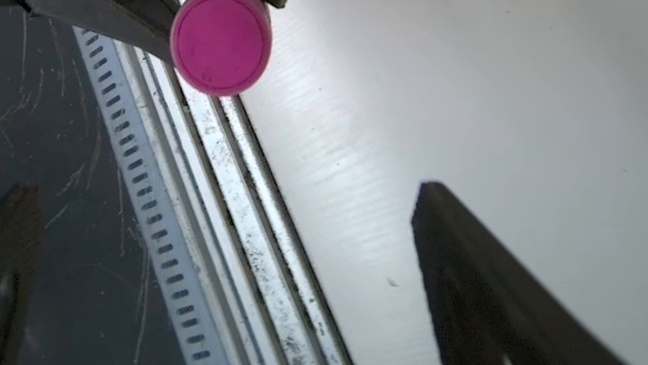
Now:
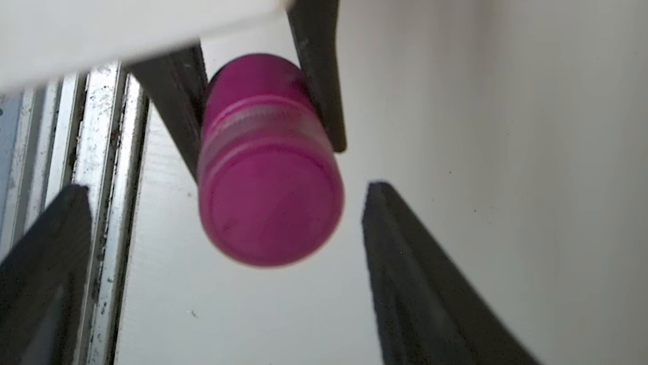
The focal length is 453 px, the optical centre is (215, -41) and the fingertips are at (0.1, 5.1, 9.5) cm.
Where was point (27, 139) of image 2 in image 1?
[189, 224]
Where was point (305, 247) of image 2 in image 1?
[257, 65]
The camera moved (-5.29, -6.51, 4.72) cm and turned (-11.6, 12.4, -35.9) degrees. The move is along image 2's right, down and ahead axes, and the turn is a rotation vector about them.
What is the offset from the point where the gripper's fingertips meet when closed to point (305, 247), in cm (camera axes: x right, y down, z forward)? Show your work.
Match in image 1: (257, 65)
Lens distortion: small
With the camera's turn undone = (257, 65) rotated by (11.6, -12.4, 35.9) degrees = (123, -48)
Disparity in y = -48 - 247 = -295 px
Pixels from centre = -48 - (-41) = -7 px
Depth = (focal length * move down - pixels from centre * move ahead) / disparity = (453 * (-6.51) - (-7) * 4.72) / (-295) = (-2949.03 - (-33.04)) / (-295) = -2915.99 / (-295) = 9.9 cm
Right of the camera ≈ 2.0 cm
Down from the camera ≈ 5.9 cm
From the fingertips = (right, down, depth) - fingertips = (2.0, 5.9, 9.9) - (0.1, 5.1, 9.5) = (1.9, 0.8, 0.4) cm
Would the fingertips close on that exact spot? yes
